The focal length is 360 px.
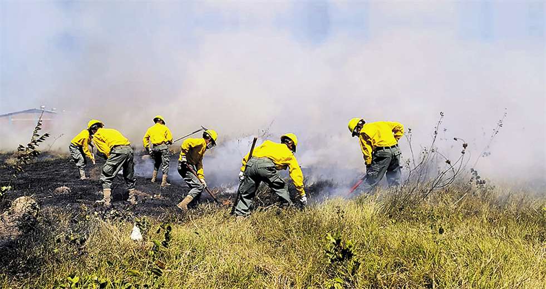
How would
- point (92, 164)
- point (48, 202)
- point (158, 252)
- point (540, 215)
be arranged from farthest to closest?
1. point (92, 164)
2. point (48, 202)
3. point (540, 215)
4. point (158, 252)

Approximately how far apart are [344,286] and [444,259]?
41.0 inches

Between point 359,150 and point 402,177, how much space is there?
3.36 m

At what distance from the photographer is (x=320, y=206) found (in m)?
5.39

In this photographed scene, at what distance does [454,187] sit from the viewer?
678 cm

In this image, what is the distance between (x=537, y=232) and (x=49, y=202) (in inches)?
302

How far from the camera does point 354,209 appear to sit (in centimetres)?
515

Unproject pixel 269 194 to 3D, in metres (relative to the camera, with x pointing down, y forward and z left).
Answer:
(0.95, 6.90, 0.07)

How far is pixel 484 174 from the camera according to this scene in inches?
360

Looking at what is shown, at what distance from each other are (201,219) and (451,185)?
15.5 feet

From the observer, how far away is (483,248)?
3.65m

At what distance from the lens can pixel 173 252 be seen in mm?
3754

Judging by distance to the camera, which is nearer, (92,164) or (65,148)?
(92,164)

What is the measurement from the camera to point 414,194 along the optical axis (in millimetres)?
5477

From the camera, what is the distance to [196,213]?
18.8ft

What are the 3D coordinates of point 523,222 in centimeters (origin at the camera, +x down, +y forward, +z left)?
(101, 471, -327)

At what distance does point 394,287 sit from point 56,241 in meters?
3.14

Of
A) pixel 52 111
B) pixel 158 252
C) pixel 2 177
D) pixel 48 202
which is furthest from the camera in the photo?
pixel 52 111

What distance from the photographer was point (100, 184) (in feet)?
29.0

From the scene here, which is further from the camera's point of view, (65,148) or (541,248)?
(65,148)

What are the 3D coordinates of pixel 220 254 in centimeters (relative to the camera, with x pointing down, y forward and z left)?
(117, 381, 55)

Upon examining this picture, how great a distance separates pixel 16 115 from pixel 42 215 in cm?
4204

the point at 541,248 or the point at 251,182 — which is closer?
the point at 541,248
